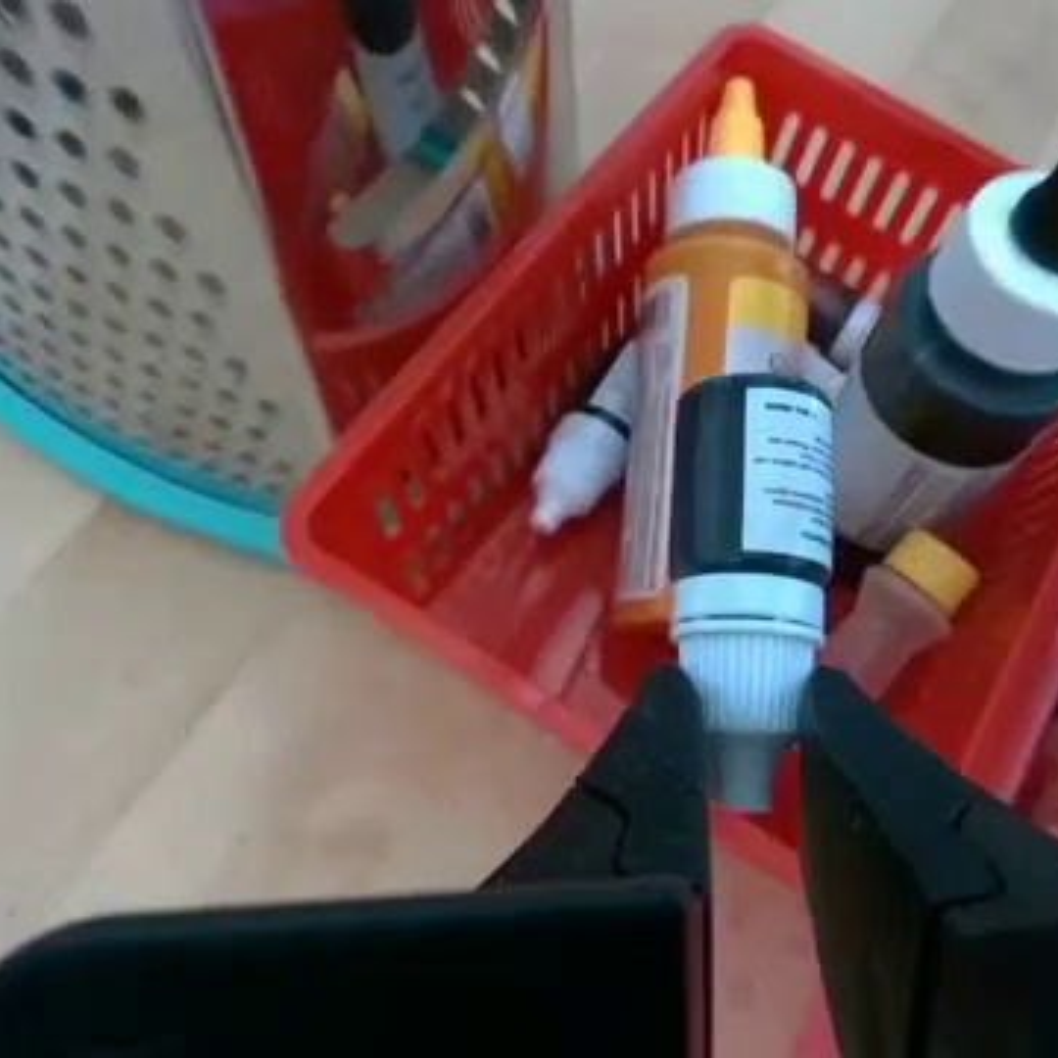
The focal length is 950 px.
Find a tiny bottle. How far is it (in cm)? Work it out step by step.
Location: (912, 589)
Edge pixels: (863, 588), (940, 641)
Size in the image = √((940 − 863)² + (641 − 588)²) = 93 px
True size ≈ 1.7 cm
Depth = focal length × true size ÷ size in the image = 950 × 1.7 ÷ 93 = 17.4 cm
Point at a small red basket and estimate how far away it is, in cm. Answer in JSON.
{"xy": [404, 527], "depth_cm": 17.7}
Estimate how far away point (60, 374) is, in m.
0.182
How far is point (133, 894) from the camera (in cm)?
17.4
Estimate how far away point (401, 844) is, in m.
0.183
